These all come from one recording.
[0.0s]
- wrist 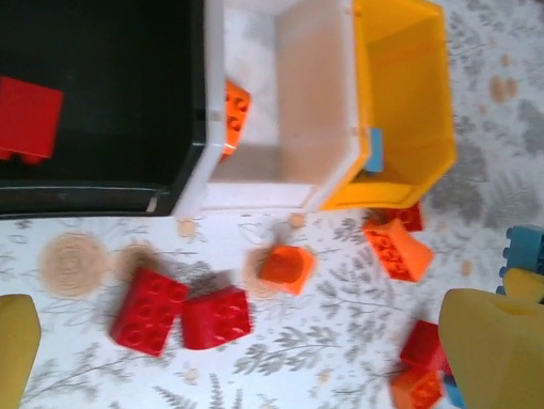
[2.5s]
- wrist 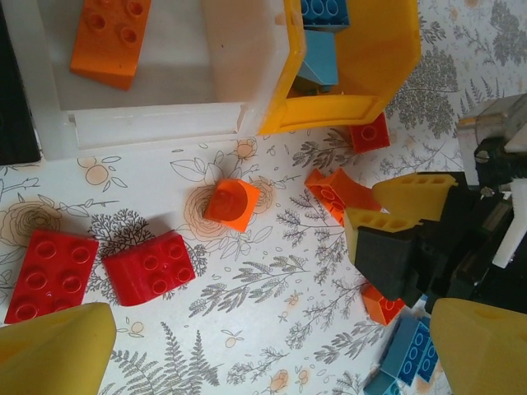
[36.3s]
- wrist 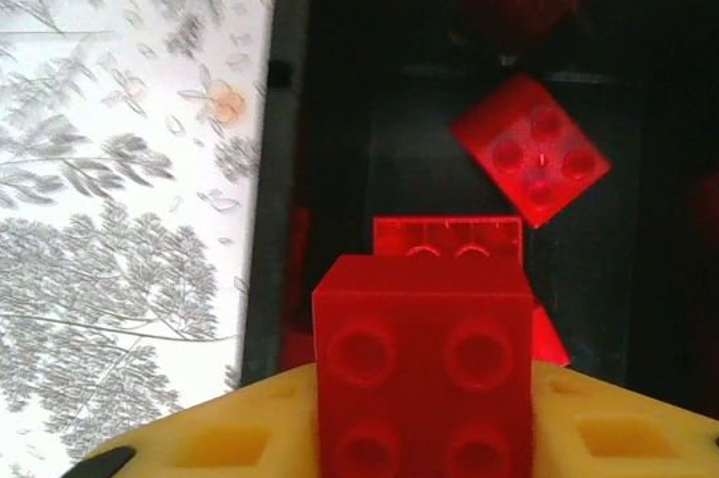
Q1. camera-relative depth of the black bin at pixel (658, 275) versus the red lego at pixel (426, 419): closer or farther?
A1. farther

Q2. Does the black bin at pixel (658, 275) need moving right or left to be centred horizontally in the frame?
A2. left

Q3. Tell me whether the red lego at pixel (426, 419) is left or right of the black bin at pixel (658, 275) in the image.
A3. left

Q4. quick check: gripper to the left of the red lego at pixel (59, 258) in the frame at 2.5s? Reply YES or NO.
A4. NO

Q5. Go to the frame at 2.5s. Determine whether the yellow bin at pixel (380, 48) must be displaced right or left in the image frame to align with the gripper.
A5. left

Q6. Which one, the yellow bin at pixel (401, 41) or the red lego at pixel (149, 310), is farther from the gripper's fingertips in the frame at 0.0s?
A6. yellow bin

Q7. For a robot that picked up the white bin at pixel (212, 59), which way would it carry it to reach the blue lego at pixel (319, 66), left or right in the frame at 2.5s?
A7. right

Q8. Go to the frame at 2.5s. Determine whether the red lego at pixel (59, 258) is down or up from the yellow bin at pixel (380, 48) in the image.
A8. down

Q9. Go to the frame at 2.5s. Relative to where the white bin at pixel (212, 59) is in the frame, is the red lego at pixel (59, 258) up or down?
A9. down

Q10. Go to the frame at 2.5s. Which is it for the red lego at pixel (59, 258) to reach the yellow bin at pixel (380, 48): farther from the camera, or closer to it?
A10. farther

